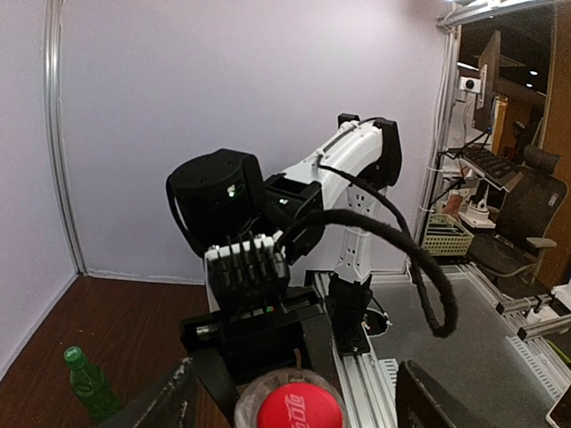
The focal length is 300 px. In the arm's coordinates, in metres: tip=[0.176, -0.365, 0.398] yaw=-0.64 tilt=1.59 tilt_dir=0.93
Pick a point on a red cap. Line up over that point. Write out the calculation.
Red cap: pixel (300, 405)
Going straight down, the gripper lands at: (296, 381)
Offset right in the image ≈ 0.001 m
Offset up in the image ≈ -0.009 m
Image right, in the arm's axes = (cos(yaw), sin(yaw)) = (cos(-0.64), sin(-0.64)) = (0.802, -0.597)
Image up, in the arm's axes = (-sin(yaw), cos(yaw)) = (0.597, 0.802)
Move = offset right · image right + offset up · image up = 0.001 · (0.802, -0.597) + (-0.009) · (0.597, 0.802) = (-0.005, -0.008) m
Goal = tip + move = (0.176, -0.365) + (-0.005, -0.008) = (0.171, -0.373) m
Distance to move = √((-0.005)² + (-0.008)²) = 0.009 m
Lined up to begin with (within 0.02 m)? 0.009 < 0.02, so yes
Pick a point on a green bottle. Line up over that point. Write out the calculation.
Green bottle: pixel (90, 387)
Going straight down, the gripper lands at: (296, 381)
Offset right in the image ≈ -0.291 m
Offset up in the image ≈ 0.138 m
Image right, in the arm's axes = (cos(yaw), sin(yaw)) = (cos(-0.64), sin(-0.64)) = (0.802, -0.597)
Image up, in the arm's axes = (-sin(yaw), cos(yaw)) = (0.597, 0.802)
Move = offset right · image right + offset up · image up = -0.291 · (0.802, -0.597) + 0.138 · (0.597, 0.802) = (-0.151, 0.284) m
Goal = tip + move = (0.176, -0.365) + (-0.151, 0.284) = (0.025, -0.081) m
Distance to move = √((-0.151)² + 0.284²) = 0.322 m
Lined up to begin with (within 0.02 m)? 0.322 ≥ 0.02, so no
